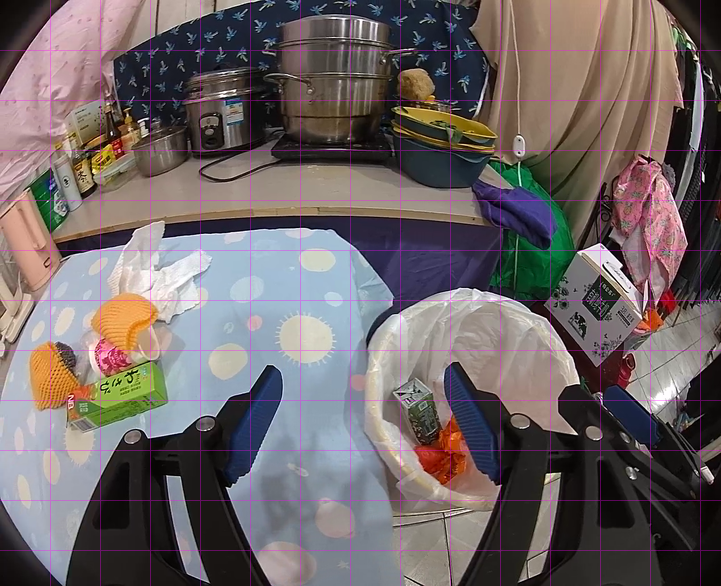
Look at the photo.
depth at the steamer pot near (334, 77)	44.5 cm.
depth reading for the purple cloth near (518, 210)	44.4 cm.
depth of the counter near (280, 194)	47.3 cm.
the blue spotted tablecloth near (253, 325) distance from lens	30.4 cm.
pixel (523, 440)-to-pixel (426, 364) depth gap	33.1 cm.
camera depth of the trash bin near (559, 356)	27.0 cm.
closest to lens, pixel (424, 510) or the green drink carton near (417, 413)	Pixel (424, 510).
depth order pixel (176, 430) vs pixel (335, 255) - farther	Pixel (335, 255).
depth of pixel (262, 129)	68.7 cm.
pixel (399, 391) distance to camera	39.4 cm.
